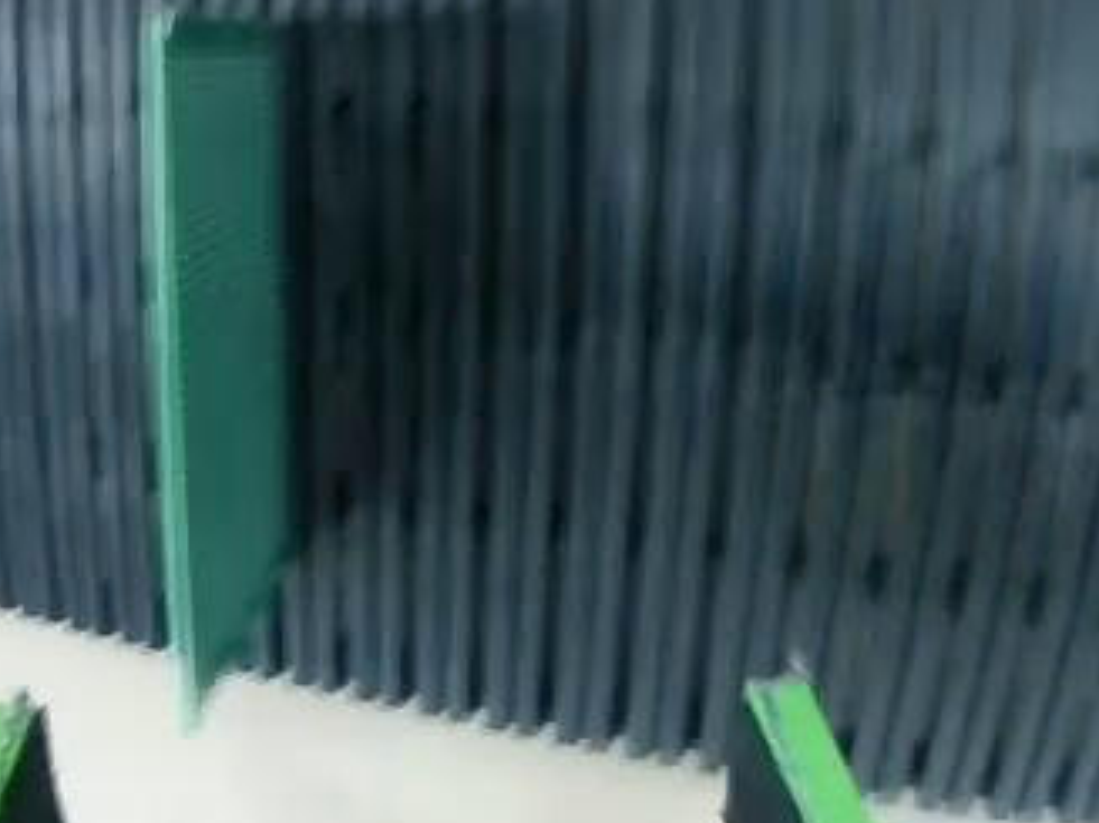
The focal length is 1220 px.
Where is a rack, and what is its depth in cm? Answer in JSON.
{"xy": [838, 330], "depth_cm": 21.2}
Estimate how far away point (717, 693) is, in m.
0.238
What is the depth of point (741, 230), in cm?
21.6
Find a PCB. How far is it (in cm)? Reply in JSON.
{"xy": [216, 367], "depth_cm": 21.4}
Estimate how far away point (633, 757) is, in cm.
25.1
